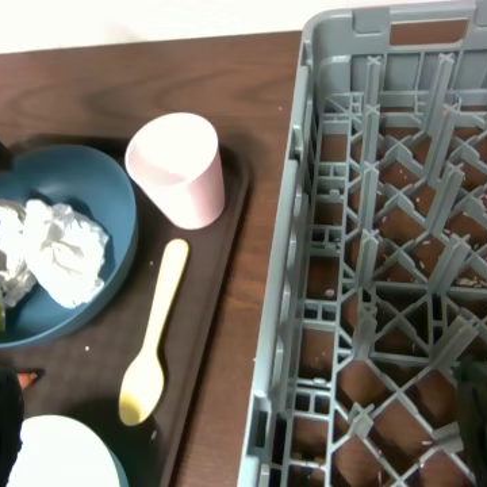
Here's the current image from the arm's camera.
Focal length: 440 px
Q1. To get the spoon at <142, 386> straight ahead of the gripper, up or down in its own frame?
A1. down

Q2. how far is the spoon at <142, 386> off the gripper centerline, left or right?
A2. 2.7 inches left

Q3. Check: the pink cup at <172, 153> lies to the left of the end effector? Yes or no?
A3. yes

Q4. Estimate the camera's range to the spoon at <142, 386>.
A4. 13.4 inches

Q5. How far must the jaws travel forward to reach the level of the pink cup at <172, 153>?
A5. 11.9 inches

